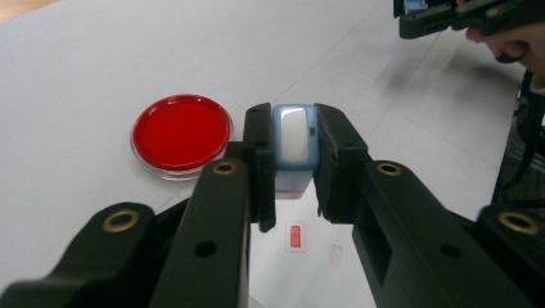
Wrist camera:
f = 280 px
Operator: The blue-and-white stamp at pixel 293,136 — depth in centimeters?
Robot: 10.2 cm
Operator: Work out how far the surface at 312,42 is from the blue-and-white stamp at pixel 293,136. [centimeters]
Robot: 26.3 cm
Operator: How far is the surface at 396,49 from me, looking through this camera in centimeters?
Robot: 33.9 cm
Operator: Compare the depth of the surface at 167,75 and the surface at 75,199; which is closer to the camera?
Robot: the surface at 75,199
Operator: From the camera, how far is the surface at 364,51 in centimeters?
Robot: 32.9 cm
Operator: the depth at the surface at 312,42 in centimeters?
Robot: 32.9 cm
